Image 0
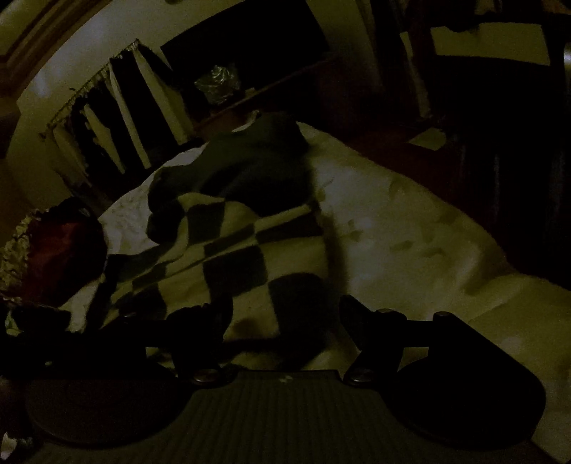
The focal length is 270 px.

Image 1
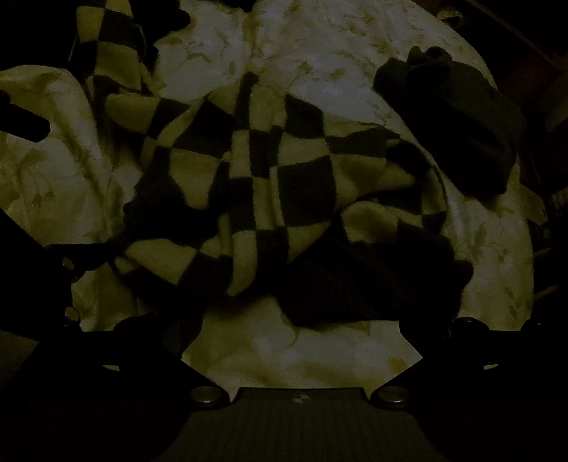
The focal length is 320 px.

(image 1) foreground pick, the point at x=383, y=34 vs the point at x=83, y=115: The point at x=83, y=115
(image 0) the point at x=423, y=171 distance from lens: 44.6 inches
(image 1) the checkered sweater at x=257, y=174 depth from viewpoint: 8.9 inches
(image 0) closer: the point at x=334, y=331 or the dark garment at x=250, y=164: The point at x=334, y=331
